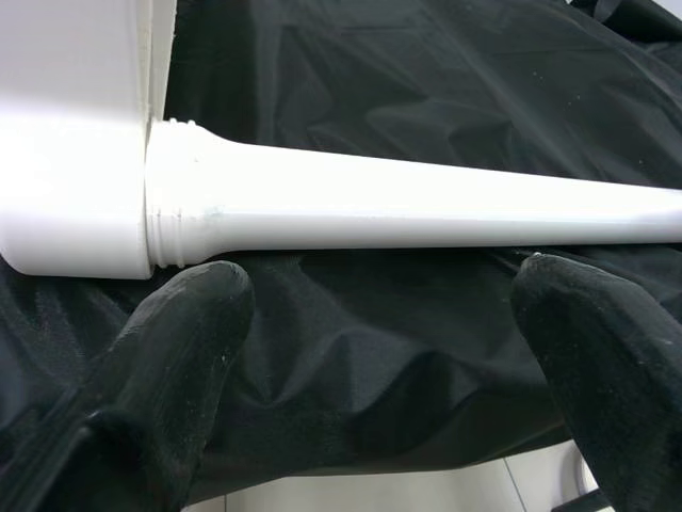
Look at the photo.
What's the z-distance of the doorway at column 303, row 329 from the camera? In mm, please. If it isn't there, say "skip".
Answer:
skip
Check whether the spot at pixel column 124, row 334 lies at a greater depth than the spot at pixel column 367, row 348.
Answer:
No
Compared with the cloth at column 404, row 352, is the spot at pixel column 239, row 78 closer to the camera? If it isn't there, say "skip".
Answer:
No
